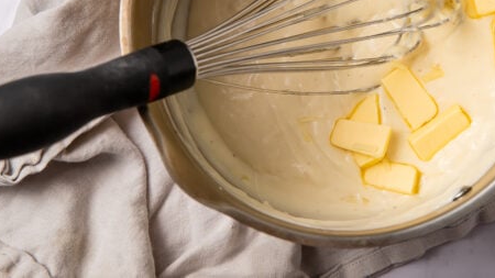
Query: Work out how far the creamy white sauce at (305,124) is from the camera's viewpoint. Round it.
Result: About 47cm.
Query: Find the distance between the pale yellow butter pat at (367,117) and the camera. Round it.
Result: I'd estimate 46cm.
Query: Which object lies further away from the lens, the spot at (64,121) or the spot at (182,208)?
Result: I think the spot at (182,208).
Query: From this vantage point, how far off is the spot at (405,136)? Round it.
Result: Somewhere near 46cm.
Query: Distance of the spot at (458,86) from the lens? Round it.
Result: Maybe 46cm.
